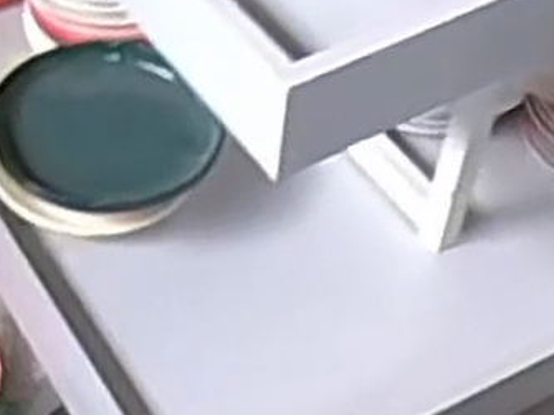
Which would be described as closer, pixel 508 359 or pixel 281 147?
pixel 281 147

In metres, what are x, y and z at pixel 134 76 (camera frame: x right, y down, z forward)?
(-0.134, -0.123, 1.219)

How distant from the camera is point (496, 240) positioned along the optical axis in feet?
3.981

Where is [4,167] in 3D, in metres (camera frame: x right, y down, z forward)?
(-0.236, -0.034, 1.116)

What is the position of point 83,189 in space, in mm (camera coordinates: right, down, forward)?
(-170, -16, 1138)

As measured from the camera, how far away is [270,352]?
1.102 m

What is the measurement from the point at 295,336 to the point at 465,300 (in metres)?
0.158

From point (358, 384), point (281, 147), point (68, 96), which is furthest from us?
point (68, 96)

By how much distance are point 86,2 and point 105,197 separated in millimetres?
185

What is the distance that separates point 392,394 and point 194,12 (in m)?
0.397

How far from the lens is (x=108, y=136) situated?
46.52 inches

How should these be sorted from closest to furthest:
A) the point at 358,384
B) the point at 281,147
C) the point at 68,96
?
the point at 281,147 < the point at 358,384 < the point at 68,96

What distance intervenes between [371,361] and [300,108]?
38.4 cm

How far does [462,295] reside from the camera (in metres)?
1.166

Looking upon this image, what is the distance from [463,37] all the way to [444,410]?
351mm

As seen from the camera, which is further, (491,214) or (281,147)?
(491,214)

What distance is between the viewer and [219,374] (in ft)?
3.544

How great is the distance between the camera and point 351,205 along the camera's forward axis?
1.203 m

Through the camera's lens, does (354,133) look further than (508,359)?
No

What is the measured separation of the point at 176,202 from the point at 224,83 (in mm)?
348

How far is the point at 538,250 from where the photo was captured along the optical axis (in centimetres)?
120.5

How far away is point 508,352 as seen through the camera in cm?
110.0

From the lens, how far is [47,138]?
1158 mm
